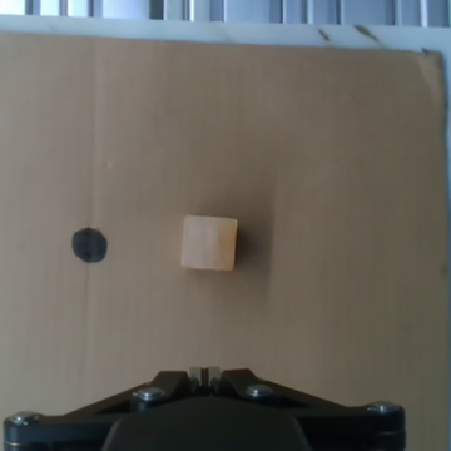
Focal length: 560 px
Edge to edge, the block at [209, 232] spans 2.9 cm.
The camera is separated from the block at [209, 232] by 32.0 cm.
